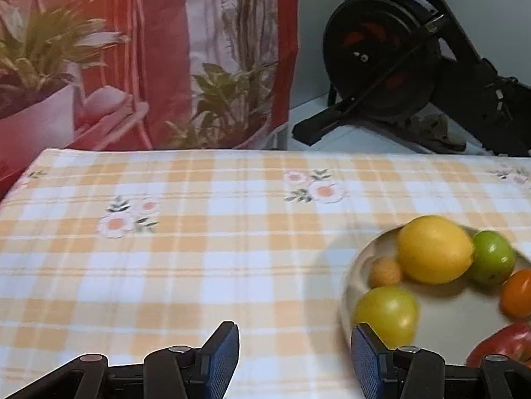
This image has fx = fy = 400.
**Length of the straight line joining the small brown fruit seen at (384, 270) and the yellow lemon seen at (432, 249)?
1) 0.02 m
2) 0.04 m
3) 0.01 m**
2)

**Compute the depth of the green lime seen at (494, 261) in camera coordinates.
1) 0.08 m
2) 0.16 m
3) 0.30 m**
3)

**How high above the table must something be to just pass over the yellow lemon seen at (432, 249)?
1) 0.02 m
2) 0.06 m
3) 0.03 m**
2)

